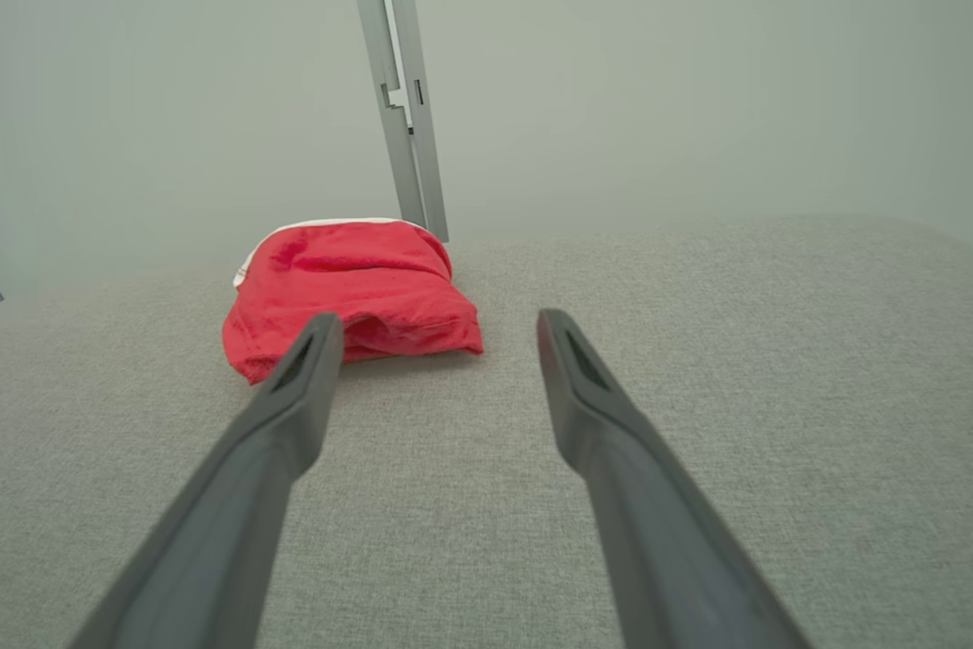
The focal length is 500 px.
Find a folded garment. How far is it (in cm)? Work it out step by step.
Location: (351, 292)
Edges: (230, 310), (452, 280)
Size in pixels = √((452 - 230)² + (310 - 280)²) = 224 px
Physical size ≈ 15.3 cm
Depth = focal length · physical size / size in pixels = 500 · 15.3 / 224 = 34.2 cm
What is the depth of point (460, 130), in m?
0.75
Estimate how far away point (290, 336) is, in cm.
29.7
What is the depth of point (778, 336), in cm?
30.2
